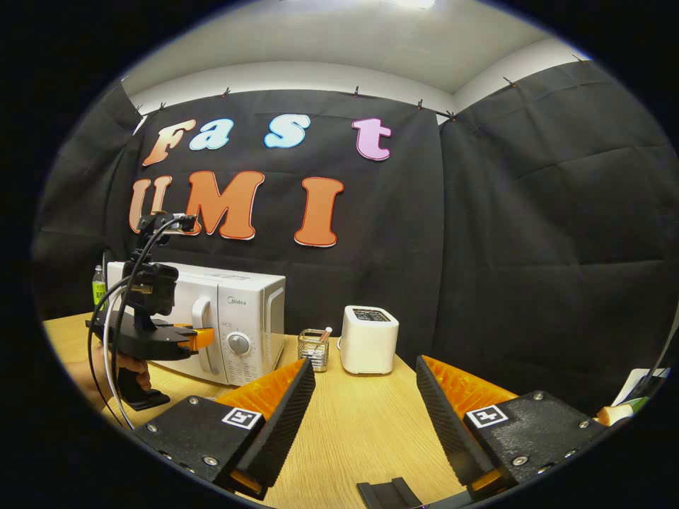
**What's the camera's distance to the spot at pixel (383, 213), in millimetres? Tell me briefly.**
Somewhere near 839 mm.

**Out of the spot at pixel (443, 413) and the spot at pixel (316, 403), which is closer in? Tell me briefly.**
Should be the spot at pixel (443, 413).

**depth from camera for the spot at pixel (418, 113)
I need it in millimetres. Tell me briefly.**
Maybe 914 mm.

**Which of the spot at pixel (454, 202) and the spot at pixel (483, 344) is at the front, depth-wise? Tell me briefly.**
The spot at pixel (483, 344), I think.

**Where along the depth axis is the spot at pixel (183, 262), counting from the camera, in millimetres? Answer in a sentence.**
It's about 733 mm away.

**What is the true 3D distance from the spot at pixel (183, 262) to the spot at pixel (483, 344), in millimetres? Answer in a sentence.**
They're about 1150 mm apart.

